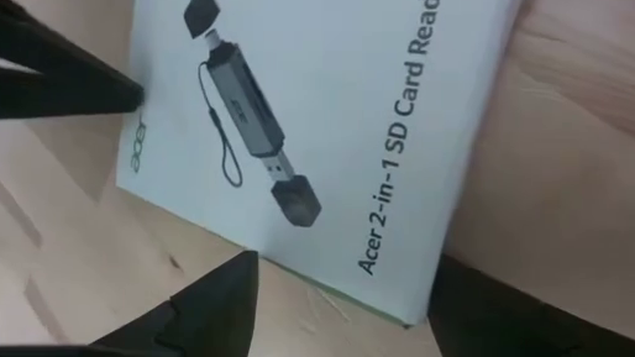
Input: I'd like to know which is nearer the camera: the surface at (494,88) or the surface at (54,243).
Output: The surface at (494,88).
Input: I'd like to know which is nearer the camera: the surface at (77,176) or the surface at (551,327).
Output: The surface at (551,327).
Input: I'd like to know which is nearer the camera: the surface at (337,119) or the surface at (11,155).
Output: The surface at (337,119).
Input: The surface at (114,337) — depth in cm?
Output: Around 5.9 centimeters.
